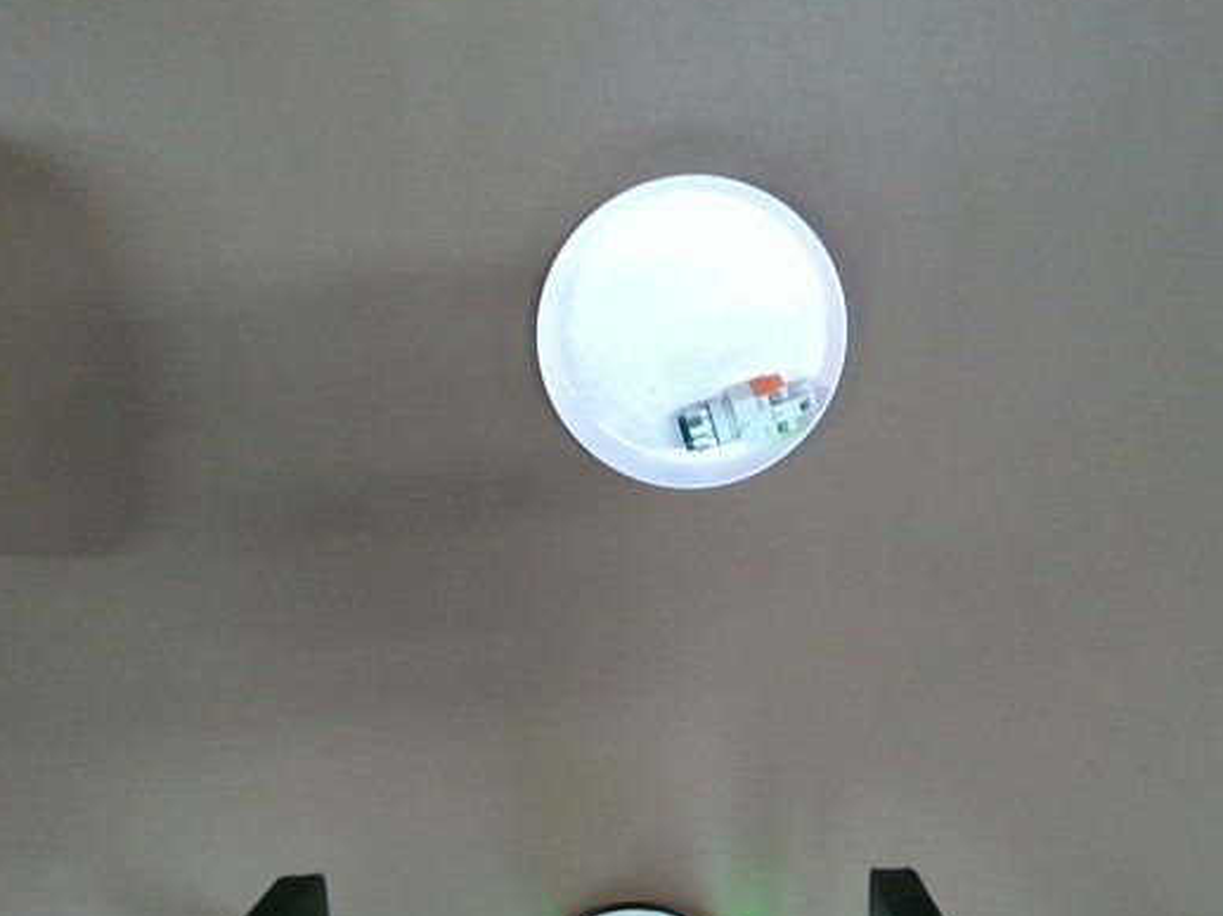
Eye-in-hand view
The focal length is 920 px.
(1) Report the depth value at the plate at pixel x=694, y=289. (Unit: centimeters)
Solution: 54.6 cm.
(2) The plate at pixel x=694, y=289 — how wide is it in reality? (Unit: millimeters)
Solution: I'd say 184 mm.
